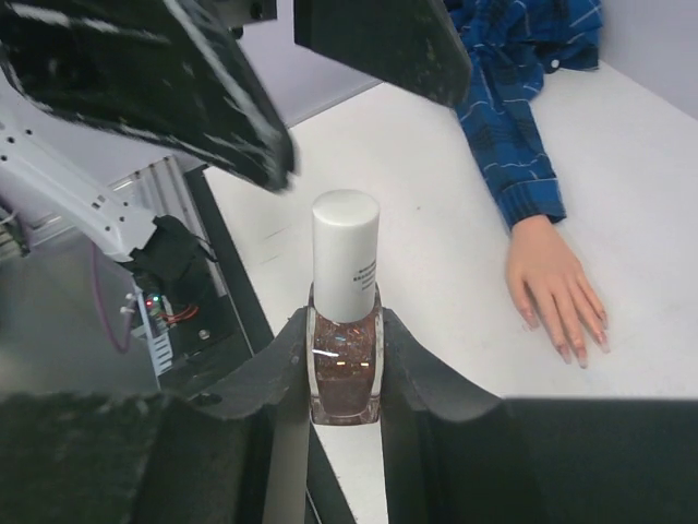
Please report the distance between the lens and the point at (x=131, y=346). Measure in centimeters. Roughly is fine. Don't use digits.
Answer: sixty centimetres
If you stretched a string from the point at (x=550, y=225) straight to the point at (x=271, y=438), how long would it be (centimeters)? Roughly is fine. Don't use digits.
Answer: fifty-five centimetres
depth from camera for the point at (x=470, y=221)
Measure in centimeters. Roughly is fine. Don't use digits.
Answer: sixty-one centimetres
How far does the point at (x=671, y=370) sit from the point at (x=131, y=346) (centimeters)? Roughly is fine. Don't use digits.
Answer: sixty-eight centimetres
